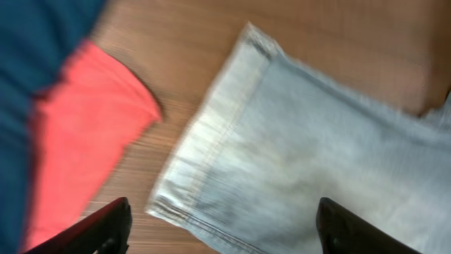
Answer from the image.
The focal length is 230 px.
jaw tip to the denim @ (x=292, y=141) distance: 164 millimetres
